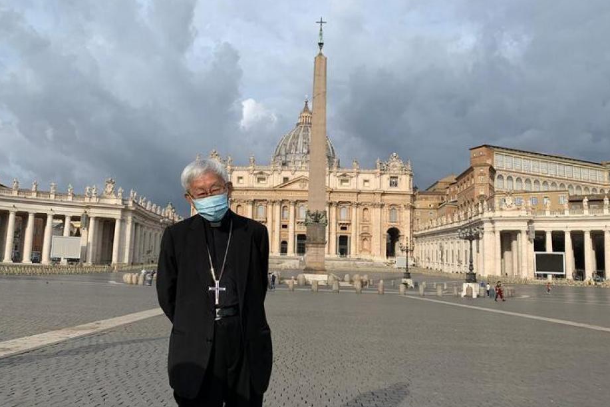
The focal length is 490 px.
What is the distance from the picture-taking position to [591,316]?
16.4 metres

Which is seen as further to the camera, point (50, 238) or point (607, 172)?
point (607, 172)

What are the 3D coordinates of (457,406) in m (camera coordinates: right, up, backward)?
(1.73, -2.30, -5.53)

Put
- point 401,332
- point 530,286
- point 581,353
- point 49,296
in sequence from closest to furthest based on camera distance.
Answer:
point 581,353 < point 401,332 < point 49,296 < point 530,286

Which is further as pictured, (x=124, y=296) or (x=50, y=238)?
(x=50, y=238)

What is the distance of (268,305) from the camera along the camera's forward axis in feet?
57.6

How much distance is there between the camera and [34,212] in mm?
54448

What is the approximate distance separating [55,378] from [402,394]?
4.42 meters

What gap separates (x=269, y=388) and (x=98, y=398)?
200cm

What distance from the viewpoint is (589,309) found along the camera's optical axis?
19042 millimetres

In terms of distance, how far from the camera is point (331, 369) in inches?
286

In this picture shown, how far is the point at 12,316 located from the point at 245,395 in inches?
457

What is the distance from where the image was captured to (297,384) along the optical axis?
6369mm

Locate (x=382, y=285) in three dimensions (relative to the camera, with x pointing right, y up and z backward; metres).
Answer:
(4.12, -4.34, -25.74)

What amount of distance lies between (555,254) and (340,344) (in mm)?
34813

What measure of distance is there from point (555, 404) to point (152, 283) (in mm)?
27882

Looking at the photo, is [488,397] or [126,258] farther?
[126,258]

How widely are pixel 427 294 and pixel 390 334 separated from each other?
1646cm

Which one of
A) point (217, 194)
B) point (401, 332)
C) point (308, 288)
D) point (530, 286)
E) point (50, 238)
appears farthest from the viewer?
point (50, 238)

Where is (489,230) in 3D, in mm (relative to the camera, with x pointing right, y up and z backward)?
(19085, -2827, -50328)

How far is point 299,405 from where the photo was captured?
546cm

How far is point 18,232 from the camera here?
79.2m

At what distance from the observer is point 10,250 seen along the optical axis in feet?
174
